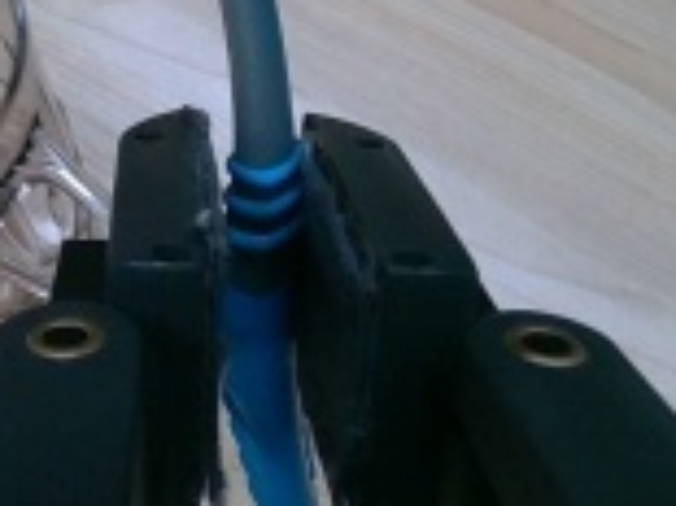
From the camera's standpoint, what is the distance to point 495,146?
0.923 feet

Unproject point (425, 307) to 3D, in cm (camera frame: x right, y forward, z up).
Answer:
(0.6, 7.7, -0.4)

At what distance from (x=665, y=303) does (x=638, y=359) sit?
0.058 ft

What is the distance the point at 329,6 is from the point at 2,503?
0.259m

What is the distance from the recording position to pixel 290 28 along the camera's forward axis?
0.293 metres

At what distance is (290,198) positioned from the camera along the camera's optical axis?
9.4 centimetres

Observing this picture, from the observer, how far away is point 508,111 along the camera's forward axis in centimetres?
28.6

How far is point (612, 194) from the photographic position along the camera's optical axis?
27.8 cm

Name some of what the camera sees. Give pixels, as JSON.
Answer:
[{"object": "toothbrush", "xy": [246, 150]}]

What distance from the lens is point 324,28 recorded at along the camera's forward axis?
0.293 metres

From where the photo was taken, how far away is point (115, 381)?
0.067 meters

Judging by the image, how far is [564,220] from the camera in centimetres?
27.4

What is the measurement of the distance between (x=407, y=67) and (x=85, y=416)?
239mm

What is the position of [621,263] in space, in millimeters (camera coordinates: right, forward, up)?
(73, 270, -2)
